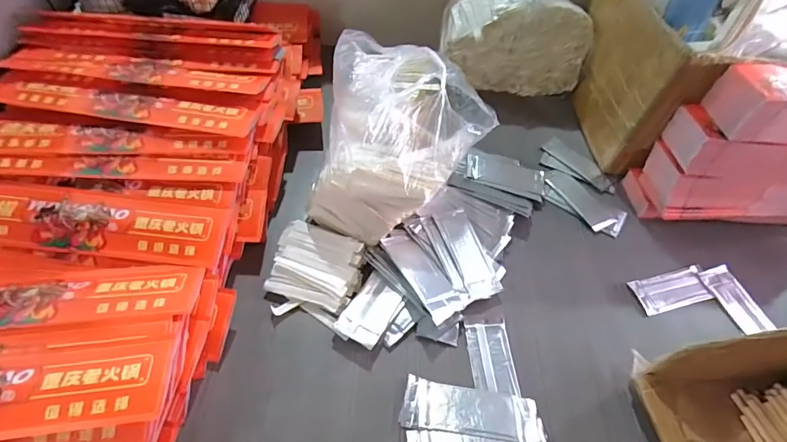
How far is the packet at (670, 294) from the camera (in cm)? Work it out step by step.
Opposite edges: (630, 290), (700, 270)
Physical size ≈ 9.5 cm
Apparent size = √((700 - 630)² + (290 - 270)²) = 73 px
Focal length ≈ 420 px
Depth = focal length · physical size / apparent size = 420 · 9.5 / 73 = 54.7 cm
